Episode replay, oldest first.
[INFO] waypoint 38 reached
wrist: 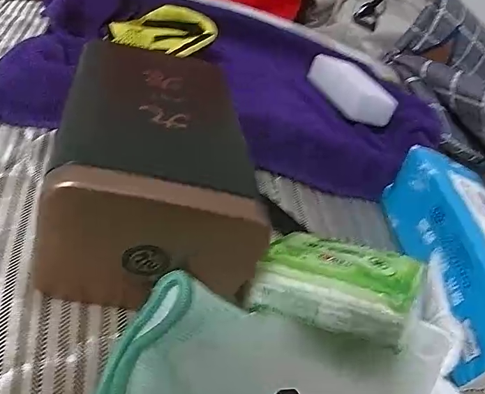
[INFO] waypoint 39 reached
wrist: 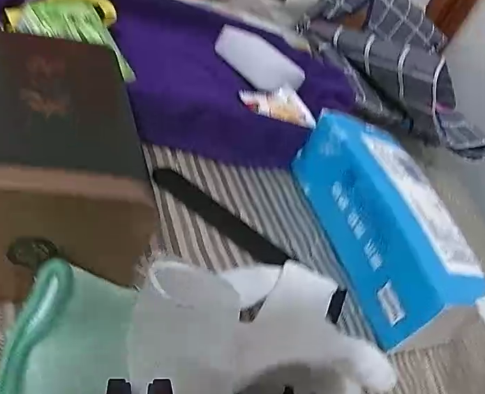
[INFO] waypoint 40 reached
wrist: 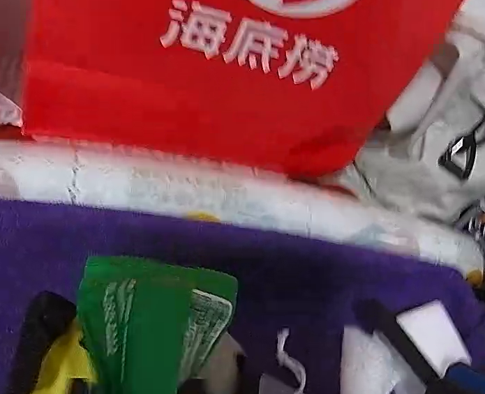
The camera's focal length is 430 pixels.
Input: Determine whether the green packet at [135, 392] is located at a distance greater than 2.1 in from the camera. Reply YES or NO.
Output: YES.
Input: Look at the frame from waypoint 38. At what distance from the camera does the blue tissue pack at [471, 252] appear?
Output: Approx. 9 in.
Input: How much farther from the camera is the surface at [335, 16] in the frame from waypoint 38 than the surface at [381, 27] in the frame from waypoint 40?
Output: 12 in.
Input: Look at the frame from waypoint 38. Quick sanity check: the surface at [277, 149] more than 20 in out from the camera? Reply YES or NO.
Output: NO.
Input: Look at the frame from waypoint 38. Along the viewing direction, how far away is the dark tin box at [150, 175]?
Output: Approx. 5 in.
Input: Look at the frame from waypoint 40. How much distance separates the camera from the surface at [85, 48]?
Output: Approx. 8 in.
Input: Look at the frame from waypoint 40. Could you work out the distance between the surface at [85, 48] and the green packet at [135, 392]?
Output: Approx. 7 in.
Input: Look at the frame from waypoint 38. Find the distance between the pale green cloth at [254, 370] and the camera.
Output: Approx. 6 in.
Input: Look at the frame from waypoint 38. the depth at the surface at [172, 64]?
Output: Approx. 8 in.
